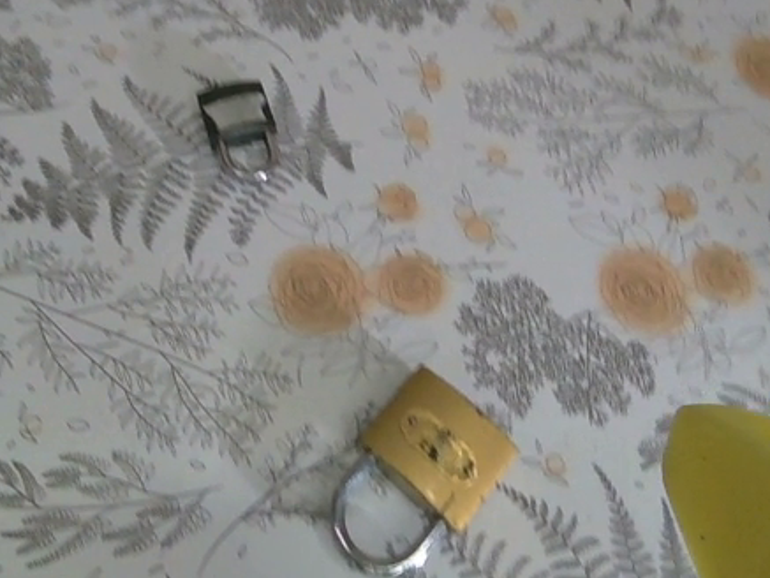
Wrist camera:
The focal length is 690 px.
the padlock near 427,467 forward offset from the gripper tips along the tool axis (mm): 108
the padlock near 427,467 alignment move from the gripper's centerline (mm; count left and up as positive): [-40, -123]
